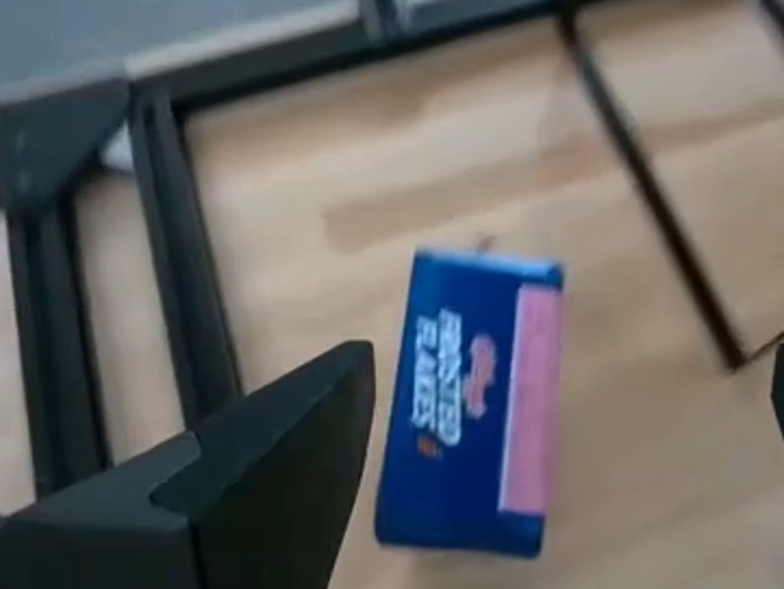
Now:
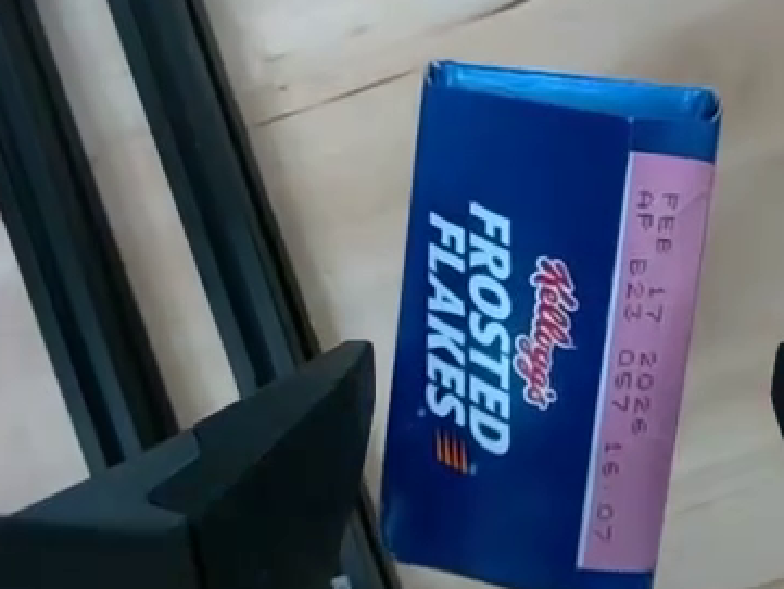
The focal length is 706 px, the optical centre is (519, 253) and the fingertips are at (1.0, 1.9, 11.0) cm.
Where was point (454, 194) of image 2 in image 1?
[432, 307]
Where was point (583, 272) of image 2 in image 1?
[498, 352]
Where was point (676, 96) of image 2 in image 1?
[543, 266]
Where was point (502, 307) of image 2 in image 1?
[456, 363]
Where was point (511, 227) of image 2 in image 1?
[461, 322]
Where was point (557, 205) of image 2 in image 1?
[484, 310]
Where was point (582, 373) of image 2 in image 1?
[499, 395]
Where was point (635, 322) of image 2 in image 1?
[526, 370]
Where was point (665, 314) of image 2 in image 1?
[542, 366]
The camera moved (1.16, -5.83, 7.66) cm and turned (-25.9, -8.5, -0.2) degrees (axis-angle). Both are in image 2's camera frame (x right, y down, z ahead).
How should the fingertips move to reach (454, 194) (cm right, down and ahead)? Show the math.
In image 1: (432, 307)
Lens distortion: small
Without the rotation = (432, 307) rotated by (25.9, 8.5, 0.2) degrees = (537, -25)
Disparity in y = -25 − 194 = -219 px
Pixels from centre = -25 − 253 = -278 px
Depth = (focal length × move down − pixels from centre × move ahead) / disparity = (706 × (-5.83) − (-278) × 7.66) / (-219) = (-4115.98 − (-2129.48)) / (-219) = -1986.5 / (-219) = 9.1 cm
Right of the camera = (x − centre x) × depth / focal length = (454 − 519) × 9.1 / 706 = -0.8 cm
Down from the camera = (y − centre y) × depth / focal length = (194 − 253) × 9.1 / 706 = -0.8 cm
From the fingertips = (right, down, depth) − fingertips = (-0.8, -0.8, 9.1) − (1.0, 1.9, 11.0) = (-1.8, -2.7, -1.9) cm
Would closing now pinch that exact spot? no
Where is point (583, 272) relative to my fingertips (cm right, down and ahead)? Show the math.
In image 1: (498, 352)
Lens distortion: small
Without the rotation = (498, 352) rotated by (25.9, 8.5, 0.2) degrees = (607, 24)
Disparity in y = 24 − 272 = -248 px
Pixels from centre = 24 − 253 = -229 px
Depth = (focal length × move down − pixels from centre × move ahead) / disparity = (706 × (-5.83) − (-229) × 7.66) / (-248) = (-4115.98 − (-1754.14)) / (-248) = -2361.84 / (-248) = 9.5 cm
Right of the camera = (x − centre x) × depth / focal length = (583 − 519) × 9.5 / 706 = 0.9 cm
Down from the camera = (y − centre y) × depth / focal length = (272 − 253) × 9.5 / 706 = 0.3 cm
From the fingertips = (right, down, depth) − fingertips = (0.9, 0.3, 9.5) − (1.0, 1.9, 11.0) = (-0.1, -1.6, -1.5) cm
Would closing now pinch that exact spot? no
